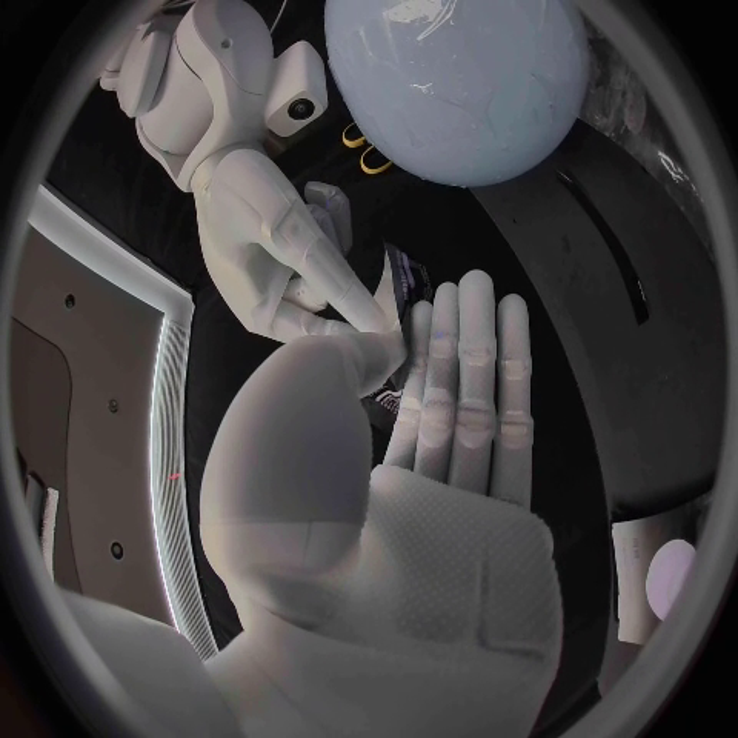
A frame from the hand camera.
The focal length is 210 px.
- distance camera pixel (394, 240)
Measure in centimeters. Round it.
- I'd estimate 66 centimeters.
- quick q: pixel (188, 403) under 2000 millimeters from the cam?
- Yep
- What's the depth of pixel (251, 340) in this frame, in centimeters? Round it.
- I'd say 86 centimeters.
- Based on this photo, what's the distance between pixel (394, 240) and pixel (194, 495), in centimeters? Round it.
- Looks like 146 centimeters.
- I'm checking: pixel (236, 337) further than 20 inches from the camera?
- Yep
